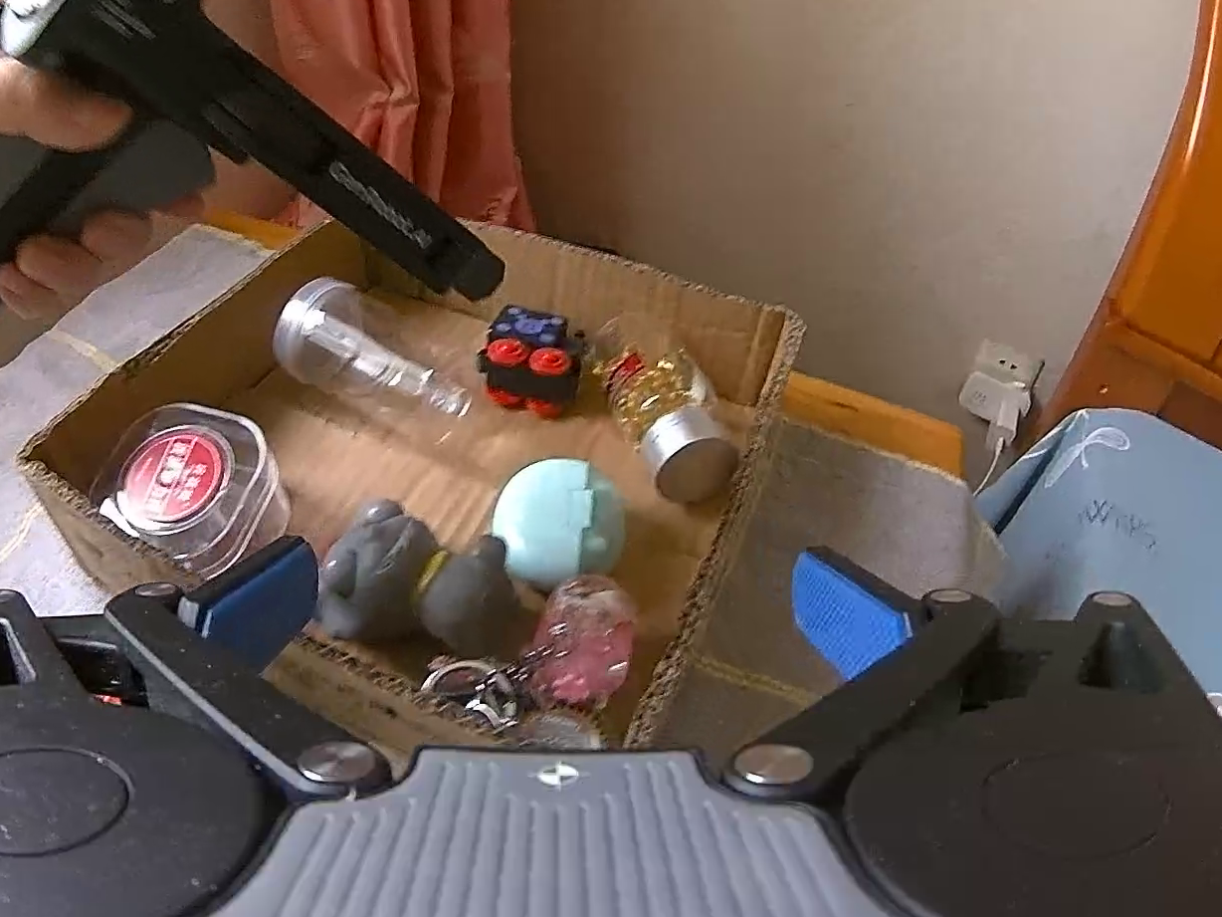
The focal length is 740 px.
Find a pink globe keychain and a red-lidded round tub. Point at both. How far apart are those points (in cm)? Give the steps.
Pink globe keychain: at (589, 634), depth ≈ 23.6 cm
Red-lidded round tub: at (191, 480), depth ≈ 26.8 cm
Offset across the image ≈ 16.3 cm
Depth offset = 26.8 - 23.6 = 3.2 cm
Total distance = √(offset across the image² + depth offset²) = √(16.3² + 3.2²) = 16.6 cm
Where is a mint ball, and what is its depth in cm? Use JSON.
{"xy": [559, 520], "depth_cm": 28.4}
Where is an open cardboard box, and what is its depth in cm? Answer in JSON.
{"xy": [768, 390], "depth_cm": 30.2}
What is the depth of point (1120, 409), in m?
0.56
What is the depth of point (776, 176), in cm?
85.7
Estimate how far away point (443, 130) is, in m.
0.74
